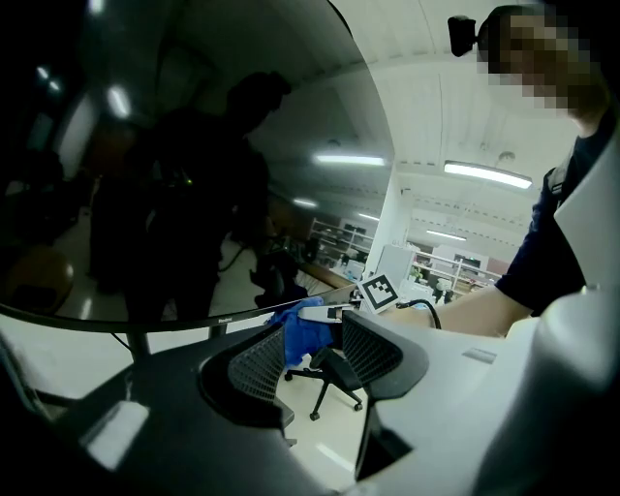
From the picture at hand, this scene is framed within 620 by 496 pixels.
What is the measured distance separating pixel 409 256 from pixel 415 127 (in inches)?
75.96

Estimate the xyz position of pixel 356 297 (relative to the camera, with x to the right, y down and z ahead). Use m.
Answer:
(0.083, 0.100, 0.263)

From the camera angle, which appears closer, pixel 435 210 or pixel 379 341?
pixel 379 341

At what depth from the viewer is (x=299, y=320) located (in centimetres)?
26.6

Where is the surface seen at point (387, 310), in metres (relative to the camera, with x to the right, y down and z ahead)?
(0.136, 0.121, 0.241)

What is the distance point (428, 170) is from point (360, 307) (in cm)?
272.4

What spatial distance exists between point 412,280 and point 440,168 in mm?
1838

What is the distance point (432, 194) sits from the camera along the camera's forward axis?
2.562 m

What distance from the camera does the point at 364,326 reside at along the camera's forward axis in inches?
2.89

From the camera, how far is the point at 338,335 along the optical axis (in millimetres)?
263

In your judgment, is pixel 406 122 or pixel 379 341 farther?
pixel 406 122

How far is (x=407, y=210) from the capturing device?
289.8cm

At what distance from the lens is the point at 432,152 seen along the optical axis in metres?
1.551

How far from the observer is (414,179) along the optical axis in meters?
2.391

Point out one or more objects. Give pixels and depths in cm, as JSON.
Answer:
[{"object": "blue cloth", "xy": [294, 334], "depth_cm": 25.4}]

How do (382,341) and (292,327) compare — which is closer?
(382,341)

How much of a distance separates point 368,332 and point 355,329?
0.015 m

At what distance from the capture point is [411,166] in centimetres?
200.8
